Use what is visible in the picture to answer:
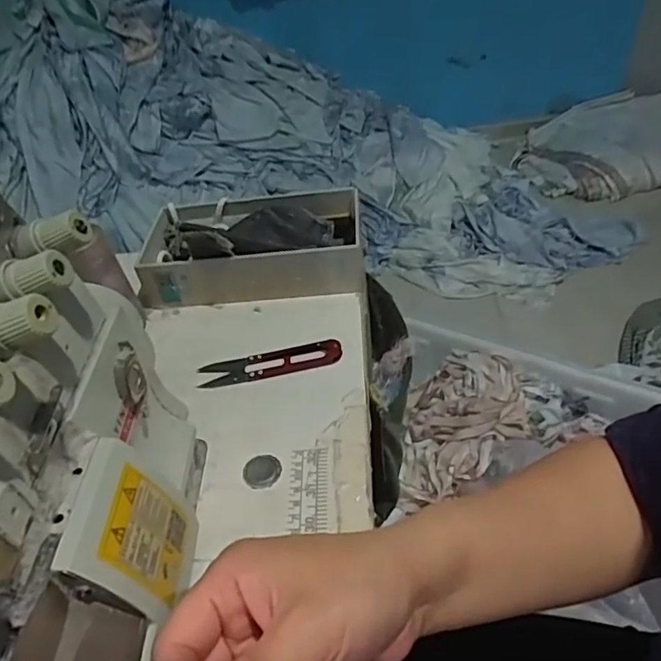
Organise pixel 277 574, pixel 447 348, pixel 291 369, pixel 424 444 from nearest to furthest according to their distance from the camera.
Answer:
pixel 277 574 → pixel 291 369 → pixel 424 444 → pixel 447 348

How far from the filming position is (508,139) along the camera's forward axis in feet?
7.244

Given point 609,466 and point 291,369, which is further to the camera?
point 291,369

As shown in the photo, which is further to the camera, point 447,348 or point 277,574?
point 447,348

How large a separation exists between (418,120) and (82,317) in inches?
75.95

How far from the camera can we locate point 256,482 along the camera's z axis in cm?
38.5

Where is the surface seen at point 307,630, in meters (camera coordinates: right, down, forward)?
(-0.008, 0.112, 0.208)

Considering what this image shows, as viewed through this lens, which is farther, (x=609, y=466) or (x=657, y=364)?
(x=657, y=364)

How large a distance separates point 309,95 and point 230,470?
5.961ft

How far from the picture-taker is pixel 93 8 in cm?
170.7

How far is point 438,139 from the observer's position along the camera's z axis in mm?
2031

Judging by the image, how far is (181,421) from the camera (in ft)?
1.294

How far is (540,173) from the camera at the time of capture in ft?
6.787

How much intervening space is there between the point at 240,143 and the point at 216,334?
149.2 centimetres

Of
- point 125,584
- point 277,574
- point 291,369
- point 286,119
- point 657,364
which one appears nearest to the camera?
point 277,574

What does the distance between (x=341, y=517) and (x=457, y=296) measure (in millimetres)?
1420

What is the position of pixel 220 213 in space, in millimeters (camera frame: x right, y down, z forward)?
(-114, -122, 579)

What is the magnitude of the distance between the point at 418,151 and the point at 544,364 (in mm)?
1155

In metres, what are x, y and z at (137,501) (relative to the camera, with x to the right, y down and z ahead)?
(-0.097, 0.087, 0.282)

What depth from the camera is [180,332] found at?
51.4 centimetres

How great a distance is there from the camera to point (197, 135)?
1.831 metres

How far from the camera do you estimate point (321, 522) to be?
355 mm

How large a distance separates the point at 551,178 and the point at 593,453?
1.897 m
